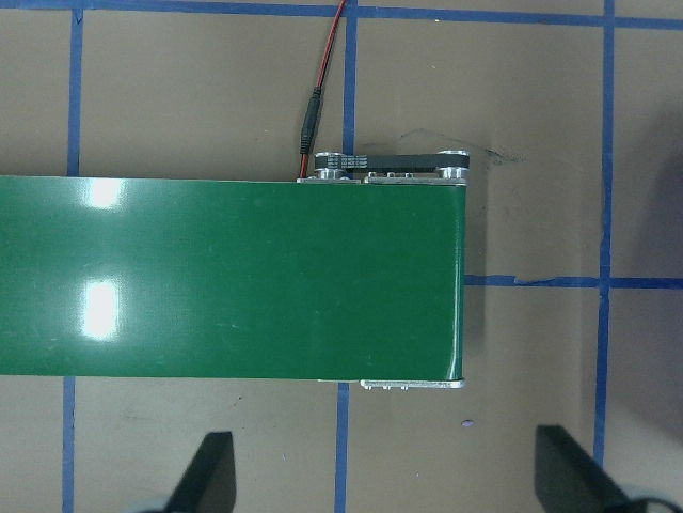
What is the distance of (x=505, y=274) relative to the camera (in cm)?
45.2

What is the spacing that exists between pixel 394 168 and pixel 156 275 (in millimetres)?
200

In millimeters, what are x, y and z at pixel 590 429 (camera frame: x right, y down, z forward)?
(225, 163, 456)

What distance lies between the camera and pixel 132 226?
1.222 ft

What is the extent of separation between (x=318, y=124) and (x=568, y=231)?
0.248m

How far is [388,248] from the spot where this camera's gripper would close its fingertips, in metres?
0.229

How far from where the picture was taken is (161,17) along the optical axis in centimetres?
43.7

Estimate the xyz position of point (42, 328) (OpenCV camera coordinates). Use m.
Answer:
(-0.230, 0.057, 0.369)

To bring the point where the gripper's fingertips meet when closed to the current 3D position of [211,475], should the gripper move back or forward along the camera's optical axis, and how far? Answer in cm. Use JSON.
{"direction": "back", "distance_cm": 3.9}

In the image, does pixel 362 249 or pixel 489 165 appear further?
pixel 489 165

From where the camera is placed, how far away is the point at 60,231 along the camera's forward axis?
37.0 cm

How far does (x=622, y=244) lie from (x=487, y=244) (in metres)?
0.127

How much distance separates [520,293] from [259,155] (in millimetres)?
267

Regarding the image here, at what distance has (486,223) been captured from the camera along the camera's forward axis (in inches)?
17.73

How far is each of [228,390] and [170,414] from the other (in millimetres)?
56

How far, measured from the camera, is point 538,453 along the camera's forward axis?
144 mm

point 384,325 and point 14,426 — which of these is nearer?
point 384,325

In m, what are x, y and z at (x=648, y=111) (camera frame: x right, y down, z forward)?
(0.278, -0.131, 0.454)

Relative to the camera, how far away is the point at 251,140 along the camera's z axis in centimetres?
44.1

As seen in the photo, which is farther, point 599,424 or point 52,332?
point 599,424

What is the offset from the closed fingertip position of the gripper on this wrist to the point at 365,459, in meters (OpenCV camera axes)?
(0.005, 0.127, 0.289)

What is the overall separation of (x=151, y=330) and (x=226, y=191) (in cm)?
11.9

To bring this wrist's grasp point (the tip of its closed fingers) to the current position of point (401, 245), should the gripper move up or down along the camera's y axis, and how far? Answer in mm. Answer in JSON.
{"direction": "up", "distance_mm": 66}

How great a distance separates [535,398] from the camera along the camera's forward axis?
1.489ft

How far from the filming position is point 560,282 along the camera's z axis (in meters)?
0.454
